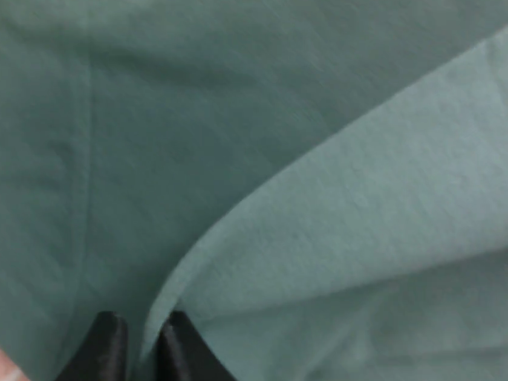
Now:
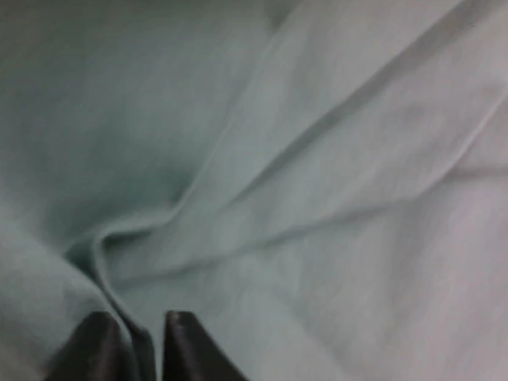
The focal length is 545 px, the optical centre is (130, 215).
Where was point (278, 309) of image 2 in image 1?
out of view
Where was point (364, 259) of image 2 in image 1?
out of view
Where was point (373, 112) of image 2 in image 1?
out of view
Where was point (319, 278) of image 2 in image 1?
out of view
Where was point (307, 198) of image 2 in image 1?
out of view
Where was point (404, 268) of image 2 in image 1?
out of view
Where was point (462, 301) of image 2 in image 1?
out of view
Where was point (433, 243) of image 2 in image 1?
out of view
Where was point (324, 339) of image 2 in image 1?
out of view
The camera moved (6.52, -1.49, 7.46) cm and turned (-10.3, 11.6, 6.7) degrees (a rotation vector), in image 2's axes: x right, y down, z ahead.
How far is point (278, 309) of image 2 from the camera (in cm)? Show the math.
Match in image 1: out of view, so can't triangulate
Depth by eye: about 16.6 cm
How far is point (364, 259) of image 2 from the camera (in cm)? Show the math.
Match in image 1: out of view, so can't triangulate
Depth by eye: about 17.2 cm
